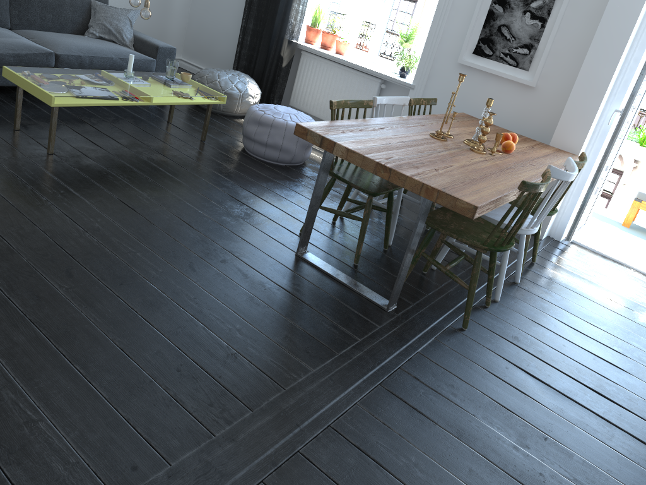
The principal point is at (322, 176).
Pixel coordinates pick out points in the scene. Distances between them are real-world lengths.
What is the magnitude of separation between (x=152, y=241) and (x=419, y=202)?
1.82 meters

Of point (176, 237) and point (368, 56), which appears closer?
point (176, 237)

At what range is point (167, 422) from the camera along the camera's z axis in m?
1.76

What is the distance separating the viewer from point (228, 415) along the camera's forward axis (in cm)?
186

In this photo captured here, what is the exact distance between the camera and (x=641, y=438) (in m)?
2.33

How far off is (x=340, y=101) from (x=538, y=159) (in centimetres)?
139

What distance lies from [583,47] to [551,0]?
17.3 inches

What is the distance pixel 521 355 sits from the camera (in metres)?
2.69

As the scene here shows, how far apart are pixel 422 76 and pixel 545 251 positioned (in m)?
1.83

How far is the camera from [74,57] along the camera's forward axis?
14.7 feet

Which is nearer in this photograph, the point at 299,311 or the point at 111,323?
the point at 111,323

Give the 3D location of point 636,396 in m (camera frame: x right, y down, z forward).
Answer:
(1.48, 1.04, 2.62)

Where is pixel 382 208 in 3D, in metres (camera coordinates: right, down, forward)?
(0.36, 0.20, 3.36)

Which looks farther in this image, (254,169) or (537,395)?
(254,169)

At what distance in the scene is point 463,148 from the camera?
10.9ft

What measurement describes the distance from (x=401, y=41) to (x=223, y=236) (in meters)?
3.12

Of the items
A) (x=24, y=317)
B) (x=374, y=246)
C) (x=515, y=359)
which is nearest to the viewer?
(x=24, y=317)

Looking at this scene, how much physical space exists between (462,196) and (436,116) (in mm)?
1799

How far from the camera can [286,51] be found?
5.65 meters

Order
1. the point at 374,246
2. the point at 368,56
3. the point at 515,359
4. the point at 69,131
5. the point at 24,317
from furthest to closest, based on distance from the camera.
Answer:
1. the point at 368,56
2. the point at 69,131
3. the point at 374,246
4. the point at 515,359
5. the point at 24,317

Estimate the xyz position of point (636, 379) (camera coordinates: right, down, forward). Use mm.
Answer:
(1555, 1010, 2759)

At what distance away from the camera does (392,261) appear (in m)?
3.29

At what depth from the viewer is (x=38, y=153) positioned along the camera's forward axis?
3.41 meters
